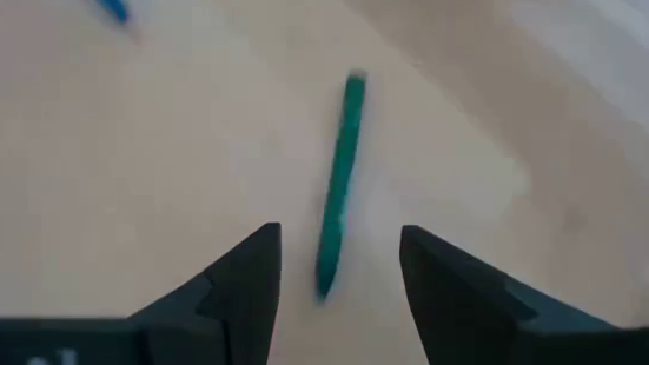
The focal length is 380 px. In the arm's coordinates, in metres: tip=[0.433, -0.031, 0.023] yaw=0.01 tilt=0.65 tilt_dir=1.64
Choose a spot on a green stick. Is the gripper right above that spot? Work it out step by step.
Green stick: at (336, 181)
Going straight down, the gripper lands at: (335, 255)
Gap right in the picture ≈ 0.000 m
Gap up in the picture ≈ 0.028 m
Picture right, in the arm's axes = (cos(yaw), sin(yaw)) = (cos(0.01), sin(0.01)) = (1.000, 0.010)
Picture up, in the arm's axes = (-sin(yaw), cos(yaw)) = (-0.010, 1.000)
Move = gap right × picture right + gap up × picture up = 0.000 × (1.000, 0.010) + 0.028 × (-0.010, 1.000) = (0.000, 0.028) m
Goal = tip + move = (0.433, -0.031) + (0.000, 0.028) = (0.433, -0.003) m
Length of the move = √(0.000² + 0.028²) = 0.028 m
Lined up (within 0.02 m)? 0.028 ≥ 0.02, so no
